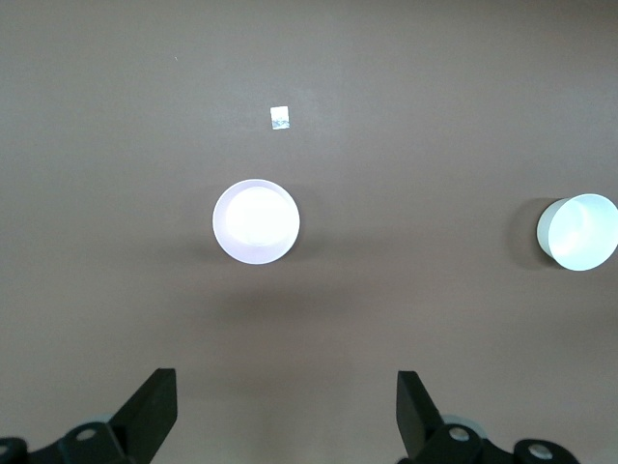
Measured from the camera, the spot at (x=227, y=389) is 0.607 m away.
Measured from the camera, the spot at (x=496, y=230) is 0.597 m away.
Measured from the camera, the spot at (x=57, y=96) is 0.508 m away.
Measured from the camera, the spot at (x=173, y=365) is 0.592 m away.
Measured from the camera, the spot at (x=178, y=87) is 0.519 m away.
Measured from the camera, the spot at (x=339, y=371) is 0.618 m away.
The range from the camera to the spot at (x=210, y=231) is 0.559 m.
The direct distance between the spot at (x=339, y=371) and the spot at (x=496, y=230) works out to 0.343 m.
